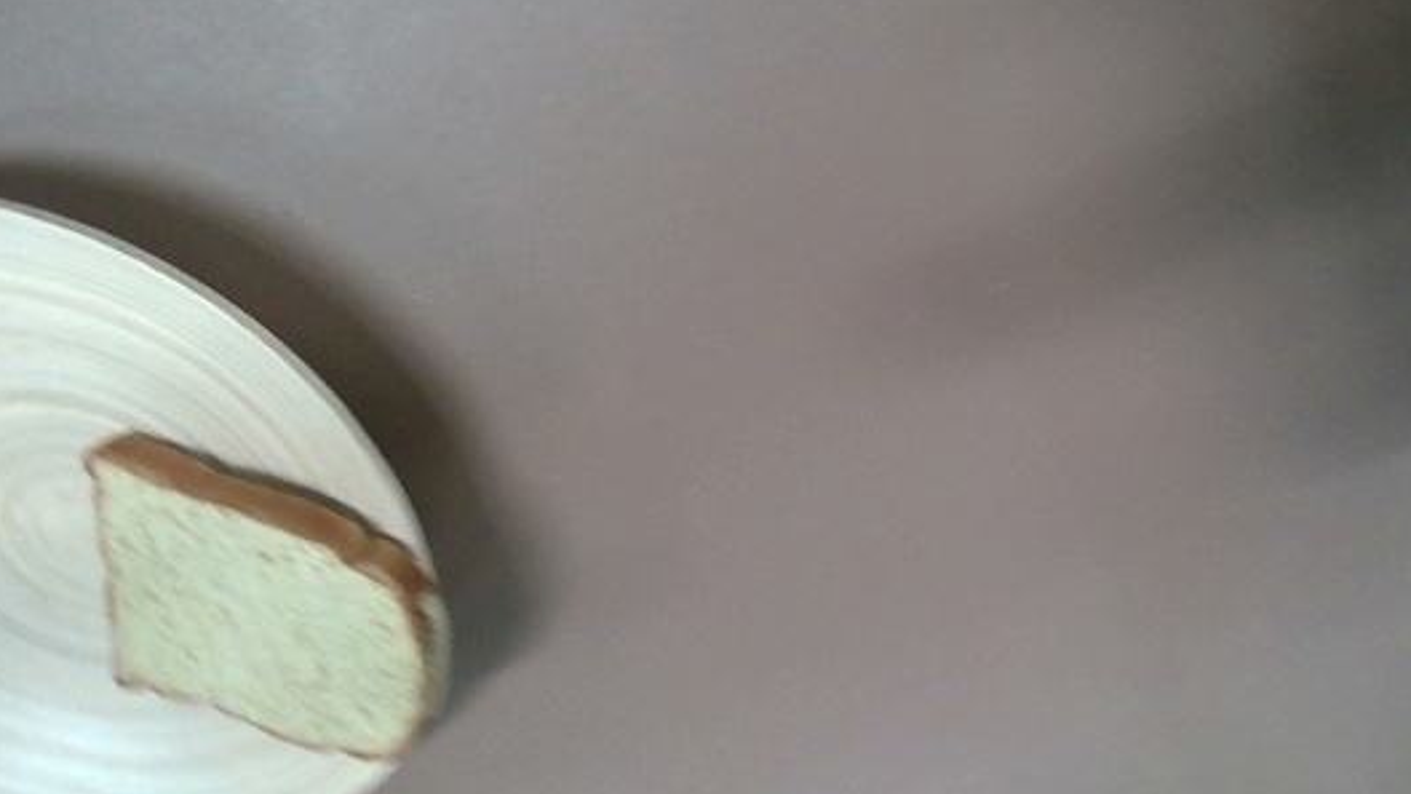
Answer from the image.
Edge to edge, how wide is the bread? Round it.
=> Roughly 0.14 meters
